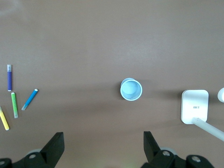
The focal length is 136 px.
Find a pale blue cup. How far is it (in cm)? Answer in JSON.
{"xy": [131, 89], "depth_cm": 64.8}
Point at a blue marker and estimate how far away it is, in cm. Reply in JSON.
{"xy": [29, 99], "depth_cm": 68.0}
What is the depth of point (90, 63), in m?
0.650
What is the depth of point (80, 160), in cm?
71.7
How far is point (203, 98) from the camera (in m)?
0.626
